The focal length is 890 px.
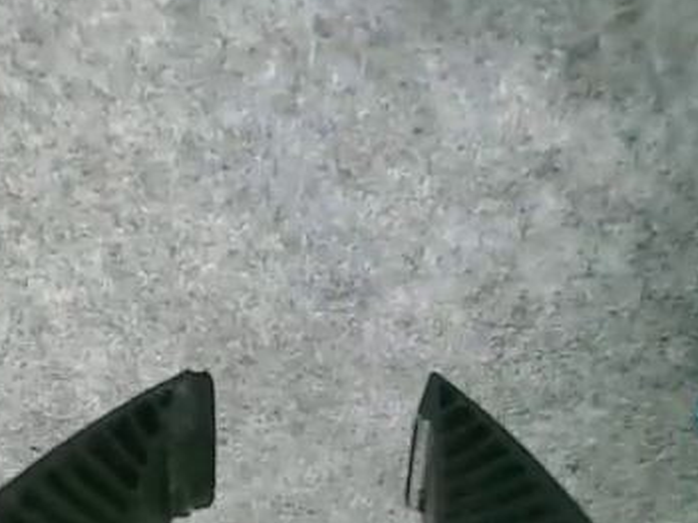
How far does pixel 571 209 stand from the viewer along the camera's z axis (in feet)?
0.609

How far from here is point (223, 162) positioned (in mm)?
177

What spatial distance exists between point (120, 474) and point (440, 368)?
110 mm

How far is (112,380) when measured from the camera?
20.4 cm

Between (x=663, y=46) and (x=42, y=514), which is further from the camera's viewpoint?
(x=663, y=46)

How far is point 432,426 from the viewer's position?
12.2 cm

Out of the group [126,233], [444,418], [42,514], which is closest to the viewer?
[42,514]

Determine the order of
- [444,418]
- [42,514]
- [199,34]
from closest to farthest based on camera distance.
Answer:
[42,514] < [444,418] < [199,34]

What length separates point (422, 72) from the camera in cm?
16.9

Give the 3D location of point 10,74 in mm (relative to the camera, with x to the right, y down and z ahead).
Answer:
(-64, -35, 165)

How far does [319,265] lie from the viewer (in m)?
0.191

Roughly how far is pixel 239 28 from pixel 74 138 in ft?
0.130

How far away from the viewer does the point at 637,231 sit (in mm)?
189

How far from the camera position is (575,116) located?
17.5 centimetres

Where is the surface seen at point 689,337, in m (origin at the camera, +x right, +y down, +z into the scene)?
(0.074, 0.017, 0.204)

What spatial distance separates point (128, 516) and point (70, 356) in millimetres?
107

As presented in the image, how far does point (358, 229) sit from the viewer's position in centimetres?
18.6

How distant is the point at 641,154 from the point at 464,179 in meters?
0.034

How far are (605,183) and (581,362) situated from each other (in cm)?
4.5

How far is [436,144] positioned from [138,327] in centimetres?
7.7

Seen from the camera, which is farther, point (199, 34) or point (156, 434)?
point (199, 34)

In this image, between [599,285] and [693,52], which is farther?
[599,285]

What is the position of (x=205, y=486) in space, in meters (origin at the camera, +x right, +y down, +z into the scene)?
(-0.020, 0.032, 0.125)
